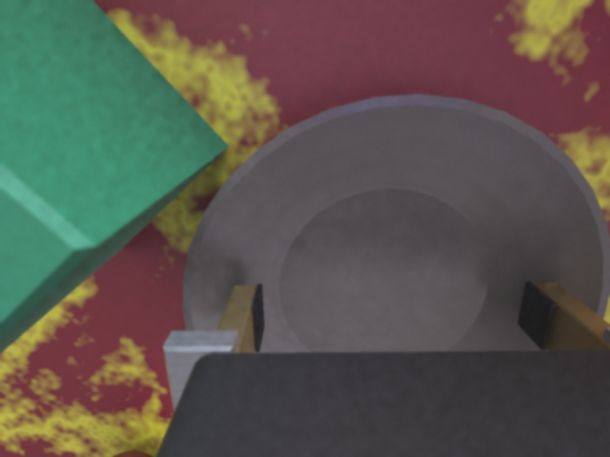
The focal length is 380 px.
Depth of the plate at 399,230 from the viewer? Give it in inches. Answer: around 6in
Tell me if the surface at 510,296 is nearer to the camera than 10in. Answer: yes
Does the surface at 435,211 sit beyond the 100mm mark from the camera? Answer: yes
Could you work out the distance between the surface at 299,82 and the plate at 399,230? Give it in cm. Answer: around 7cm
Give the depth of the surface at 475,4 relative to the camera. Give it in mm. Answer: around 125mm
